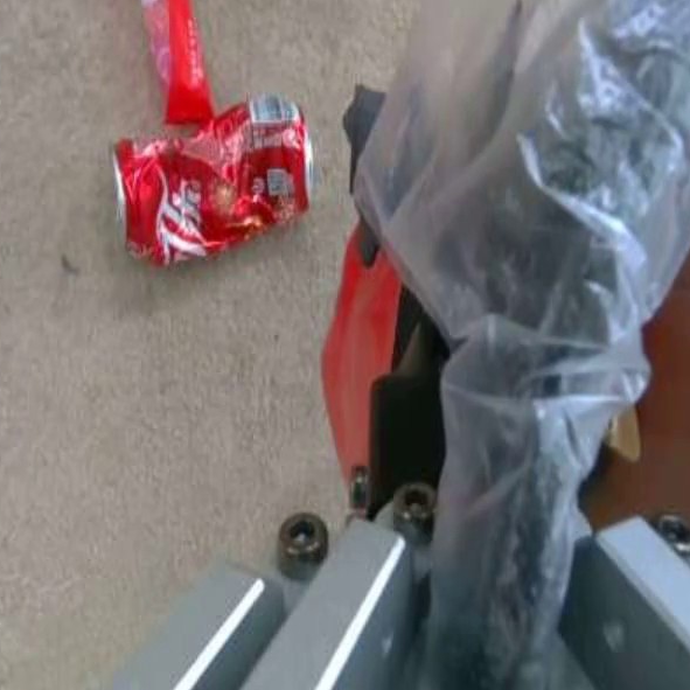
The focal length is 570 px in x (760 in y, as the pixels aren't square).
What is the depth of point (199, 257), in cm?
40.2
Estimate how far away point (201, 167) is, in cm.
36.9
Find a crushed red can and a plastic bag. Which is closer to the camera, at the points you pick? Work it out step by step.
Crushed red can: pixel (196, 195), depth: about 37.7 cm
Plastic bag: pixel (578, 92), depth: about 7.8 cm
Depths: 7.8 < 37.7
Answer: plastic bag
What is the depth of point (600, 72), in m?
0.078
